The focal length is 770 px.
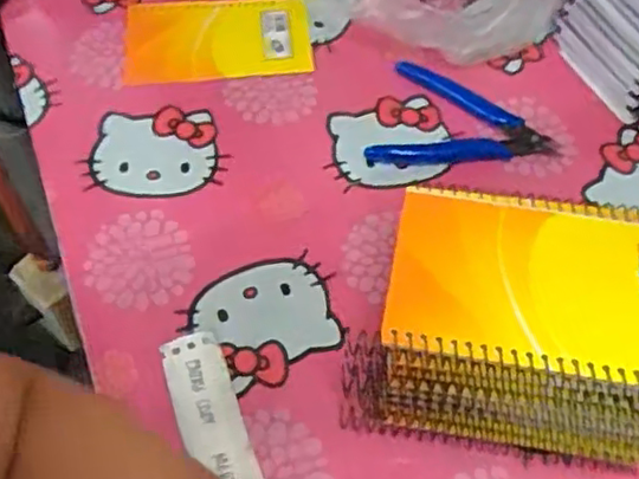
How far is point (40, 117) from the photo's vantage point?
51.4 cm

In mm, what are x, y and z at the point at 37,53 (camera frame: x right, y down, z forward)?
(-201, -133, 553)

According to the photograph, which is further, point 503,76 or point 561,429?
point 503,76

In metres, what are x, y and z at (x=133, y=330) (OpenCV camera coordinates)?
(-0.104, 0.051, 0.432)

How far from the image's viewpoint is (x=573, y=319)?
0.328 m

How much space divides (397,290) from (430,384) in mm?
49

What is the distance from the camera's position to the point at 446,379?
0.341 metres

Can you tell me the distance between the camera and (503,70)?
537 millimetres

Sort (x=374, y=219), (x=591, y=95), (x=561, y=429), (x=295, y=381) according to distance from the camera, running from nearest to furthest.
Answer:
1. (x=561, y=429)
2. (x=295, y=381)
3. (x=374, y=219)
4. (x=591, y=95)

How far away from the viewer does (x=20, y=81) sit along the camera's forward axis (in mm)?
531

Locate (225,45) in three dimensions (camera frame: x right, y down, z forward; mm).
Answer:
(-67, -140, 551)

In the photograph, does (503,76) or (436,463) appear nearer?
(436,463)

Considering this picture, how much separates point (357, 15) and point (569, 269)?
274mm

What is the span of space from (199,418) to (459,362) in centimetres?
15.0

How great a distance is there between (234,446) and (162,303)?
94mm

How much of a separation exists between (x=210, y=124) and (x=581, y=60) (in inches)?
10.28

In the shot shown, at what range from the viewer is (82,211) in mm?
477

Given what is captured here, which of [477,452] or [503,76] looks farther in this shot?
[503,76]

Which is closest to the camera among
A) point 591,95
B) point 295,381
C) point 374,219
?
point 295,381

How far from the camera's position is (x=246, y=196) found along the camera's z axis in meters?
0.482

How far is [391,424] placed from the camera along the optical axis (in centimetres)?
39.3

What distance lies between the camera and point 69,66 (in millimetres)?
542

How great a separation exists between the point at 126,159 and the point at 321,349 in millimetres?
182
